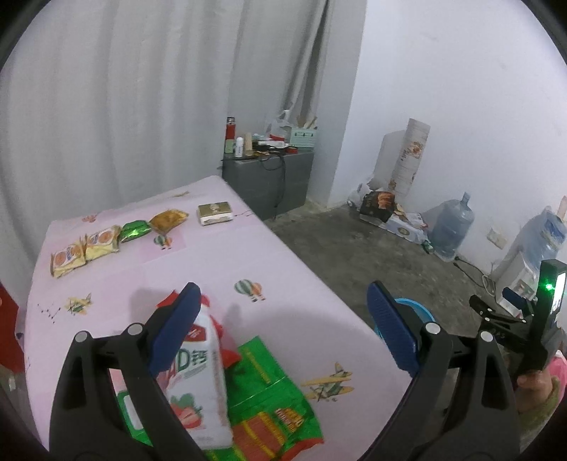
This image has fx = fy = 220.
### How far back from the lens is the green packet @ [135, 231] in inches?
15.4 inches.

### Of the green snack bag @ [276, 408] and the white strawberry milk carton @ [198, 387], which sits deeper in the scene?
The green snack bag.

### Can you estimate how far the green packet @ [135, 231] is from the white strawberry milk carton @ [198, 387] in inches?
14.5 inches.

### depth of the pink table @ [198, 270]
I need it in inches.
14.5 inches.

